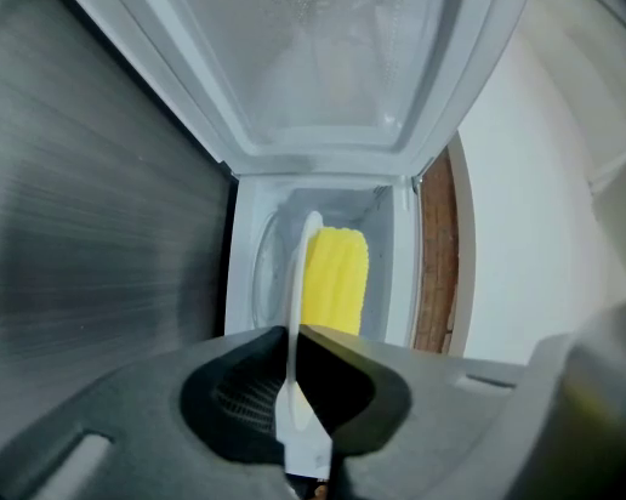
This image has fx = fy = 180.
<question>Depth reading at the corn at (334,279)? Give it in centimetres. Roughly is fine.</question>
<answer>14</answer>
<question>Please report the distance between the lens and the spot at pixel (143,102). Give it in centimetres. Roughly is fine.</question>
<answer>8</answer>
<question>For this photo, is the spot at pixel (365,177) or the spot at pixel (193,195) closer to the camera?</question>
<answer>spot at pixel (193,195)</answer>
